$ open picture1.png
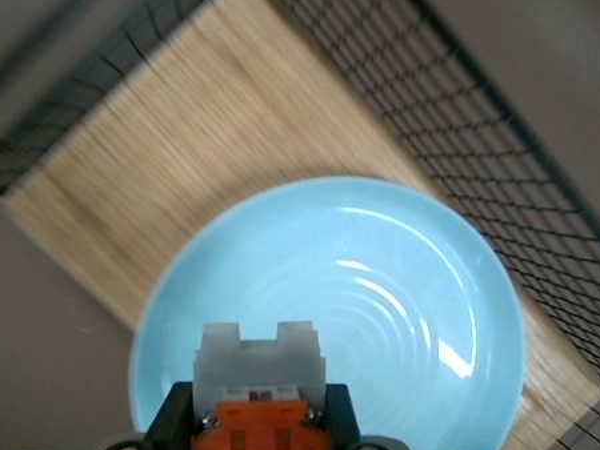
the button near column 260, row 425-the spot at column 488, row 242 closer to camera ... The button near column 260, row 425
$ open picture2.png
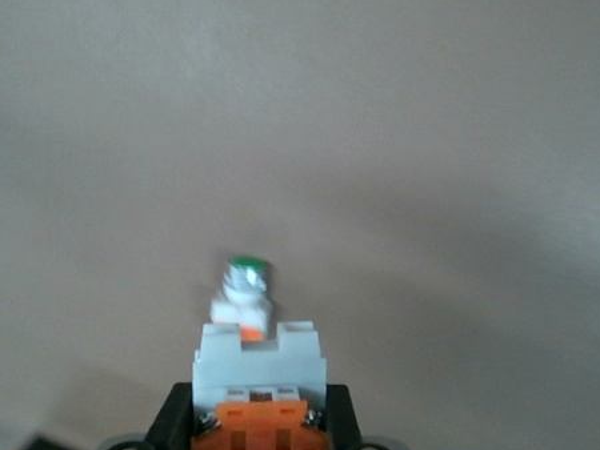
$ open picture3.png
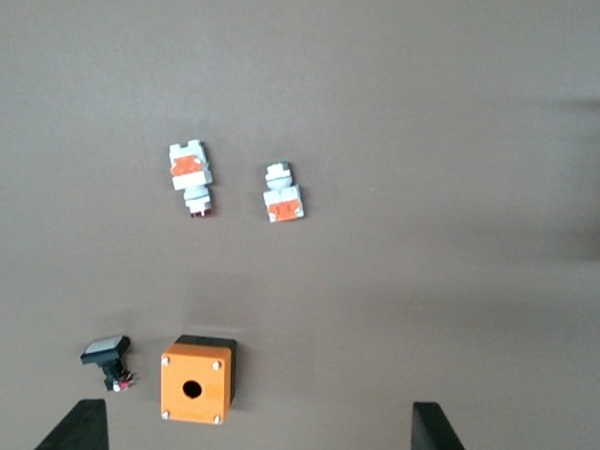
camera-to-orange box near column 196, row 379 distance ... 56.0 cm
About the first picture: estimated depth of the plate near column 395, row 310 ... 25.7 cm
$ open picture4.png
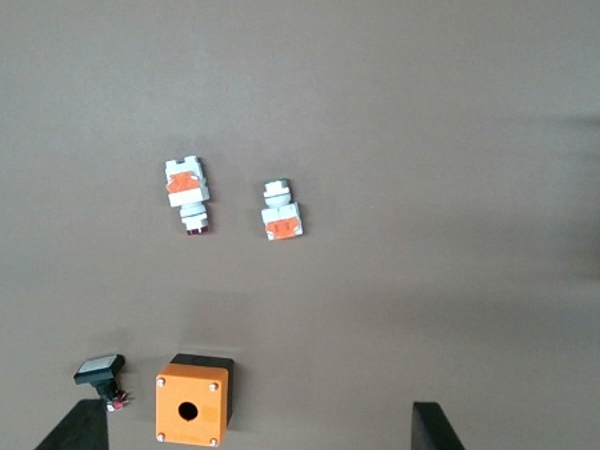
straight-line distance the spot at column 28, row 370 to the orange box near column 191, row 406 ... 22.7 cm
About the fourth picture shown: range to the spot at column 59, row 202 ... 59.6 cm
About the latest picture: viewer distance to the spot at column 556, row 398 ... 57.4 cm
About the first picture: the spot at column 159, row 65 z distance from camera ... 22.6 cm
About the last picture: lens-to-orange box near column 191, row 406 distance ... 56.1 cm
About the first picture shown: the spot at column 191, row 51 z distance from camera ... 22.8 cm
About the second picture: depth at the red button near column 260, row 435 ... 13.8 cm
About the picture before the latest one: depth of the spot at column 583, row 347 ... 58.0 cm
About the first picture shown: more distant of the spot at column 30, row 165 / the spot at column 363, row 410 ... The spot at column 363, row 410
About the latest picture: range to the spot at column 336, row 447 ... 60.5 cm
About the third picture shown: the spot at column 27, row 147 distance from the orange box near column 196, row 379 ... 33.9 cm
